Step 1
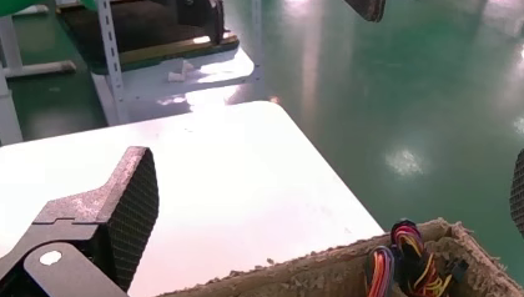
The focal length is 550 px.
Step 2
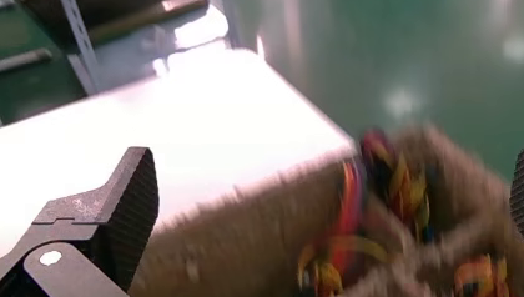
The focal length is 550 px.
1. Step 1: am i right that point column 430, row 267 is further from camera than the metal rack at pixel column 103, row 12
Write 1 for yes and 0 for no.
0
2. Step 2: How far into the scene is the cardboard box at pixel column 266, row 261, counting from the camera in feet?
1.5 feet.
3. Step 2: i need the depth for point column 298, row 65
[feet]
7.9 feet.
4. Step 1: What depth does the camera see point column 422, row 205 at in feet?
6.5 feet.
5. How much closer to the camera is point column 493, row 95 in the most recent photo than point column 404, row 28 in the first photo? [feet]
3.8 feet.
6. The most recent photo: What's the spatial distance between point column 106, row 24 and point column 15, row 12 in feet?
4.9 feet.
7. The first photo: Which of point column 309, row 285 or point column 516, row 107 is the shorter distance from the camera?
Point column 309, row 285.
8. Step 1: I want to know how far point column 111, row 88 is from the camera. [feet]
5.4 feet.
